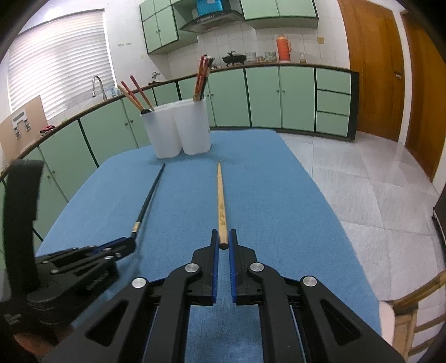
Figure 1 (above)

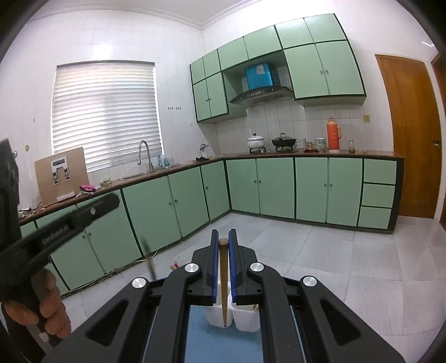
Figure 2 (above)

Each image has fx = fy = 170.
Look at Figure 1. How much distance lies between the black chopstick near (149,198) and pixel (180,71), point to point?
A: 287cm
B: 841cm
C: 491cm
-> A
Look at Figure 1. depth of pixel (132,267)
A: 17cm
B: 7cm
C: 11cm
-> A
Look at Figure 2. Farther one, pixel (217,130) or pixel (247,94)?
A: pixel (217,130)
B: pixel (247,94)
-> A
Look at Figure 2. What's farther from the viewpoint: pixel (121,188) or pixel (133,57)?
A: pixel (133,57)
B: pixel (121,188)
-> A
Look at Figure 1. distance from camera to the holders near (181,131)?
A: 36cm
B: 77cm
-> A
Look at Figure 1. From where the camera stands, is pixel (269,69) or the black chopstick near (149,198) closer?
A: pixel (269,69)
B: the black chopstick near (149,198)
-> B
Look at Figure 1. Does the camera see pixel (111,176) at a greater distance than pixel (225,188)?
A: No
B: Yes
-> B
